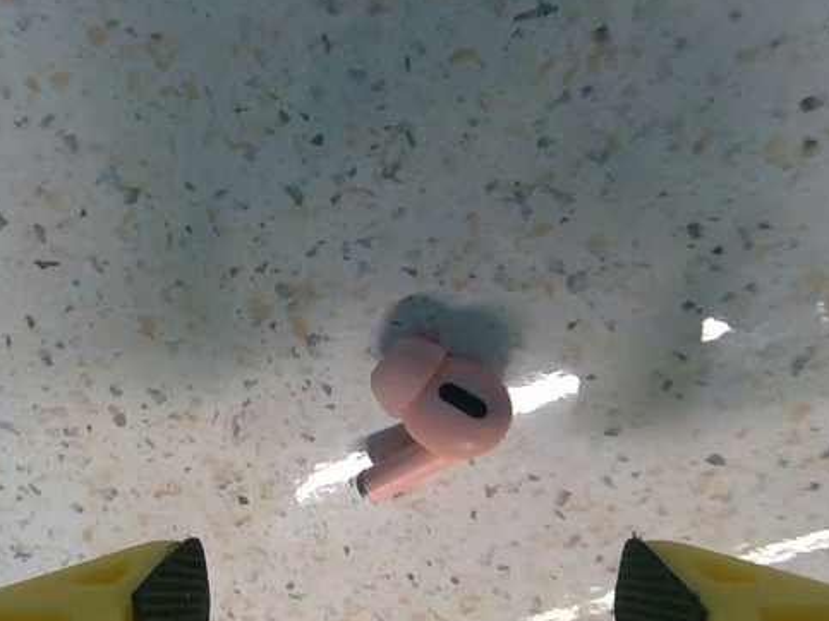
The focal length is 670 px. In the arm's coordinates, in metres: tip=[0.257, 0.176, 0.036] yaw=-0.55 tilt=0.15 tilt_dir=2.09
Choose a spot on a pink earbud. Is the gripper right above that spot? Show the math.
Pink earbud: pixel (433, 414)
Going straight down, the gripper lands at: (427, 475)
Error right in the picture ≈ 0.001 m
Error up in the picture ≈ 0.016 m
Picture right, in the arm's axes = (cos(yaw), sin(yaw)) = (cos(-0.55), sin(-0.55)) = (0.853, -0.523)
Picture up, in the arm's axes = (-sin(yaw), cos(yaw)) = (0.523, 0.853)
Move = error right × picture right + error up × picture up = 0.001 × (0.853, -0.523) + 0.016 × (0.523, 0.853) = (0.009, 0.013) m
Goal = tip + move = (0.257, 0.176) + (0.009, 0.013) = (0.266, 0.189) m
Length of the move = √(0.009² + 0.013²) = 0.016 m
Lined up (within 0.02 m)? 0.016 < 0.02, so yes
